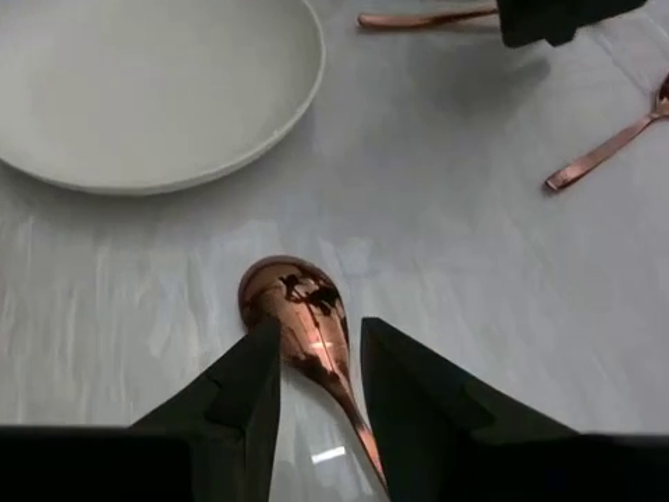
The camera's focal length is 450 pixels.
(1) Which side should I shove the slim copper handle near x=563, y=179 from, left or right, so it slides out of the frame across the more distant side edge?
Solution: right
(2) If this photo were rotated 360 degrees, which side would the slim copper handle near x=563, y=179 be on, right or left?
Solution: right
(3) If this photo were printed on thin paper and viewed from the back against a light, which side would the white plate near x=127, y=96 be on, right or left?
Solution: right
